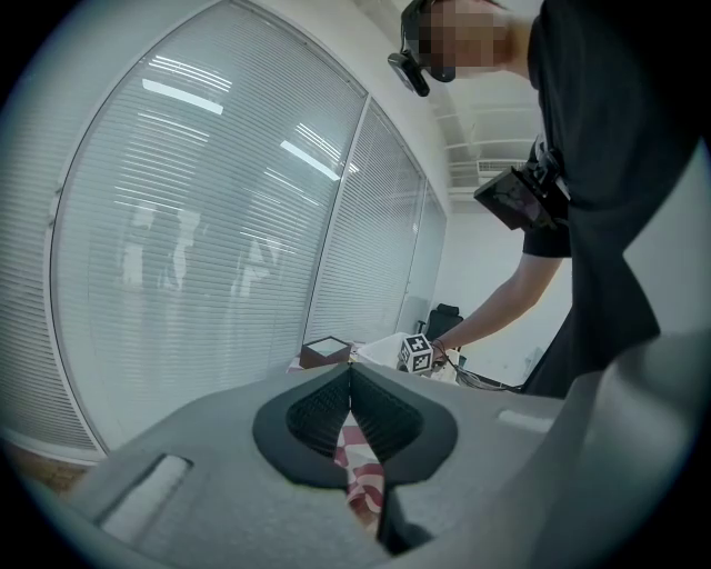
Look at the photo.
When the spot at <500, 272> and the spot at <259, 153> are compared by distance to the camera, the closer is the spot at <259, 153>.
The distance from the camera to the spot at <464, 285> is 8 ft.
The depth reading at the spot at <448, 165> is 7 ft.
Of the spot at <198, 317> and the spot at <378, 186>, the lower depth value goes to the spot at <198, 317>.
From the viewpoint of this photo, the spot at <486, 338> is 7 ft away.
